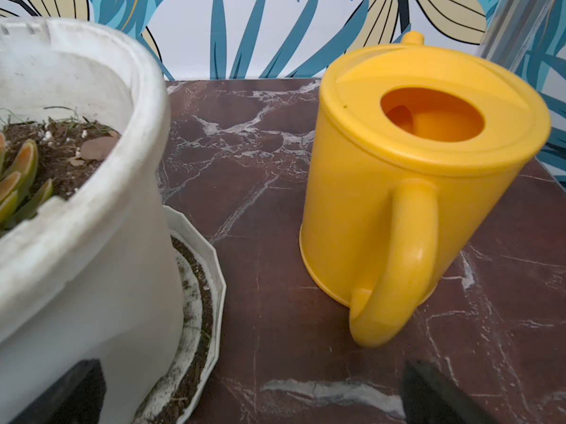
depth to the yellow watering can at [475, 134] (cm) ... 13.4
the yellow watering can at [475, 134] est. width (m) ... 0.085
